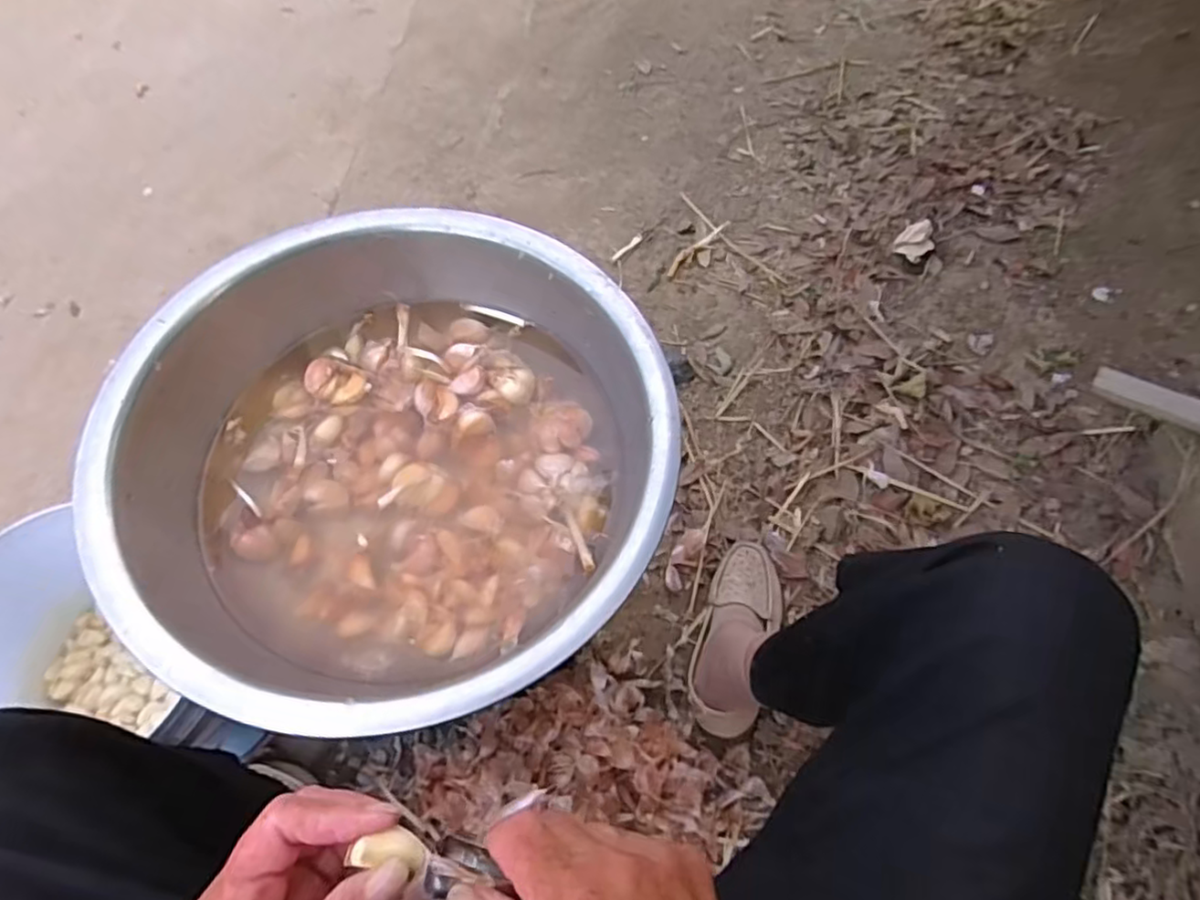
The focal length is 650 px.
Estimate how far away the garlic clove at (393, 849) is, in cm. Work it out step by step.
Edge pixels: (348, 848), (428, 859)
Actual size ≈ 3.4 cm
Apparent size = √((428 − 348)² + (859 − 848)²) = 81 px
Depth = focal length × actual size / apparent size = 650 × 3.4 / 81 = 27.3 cm
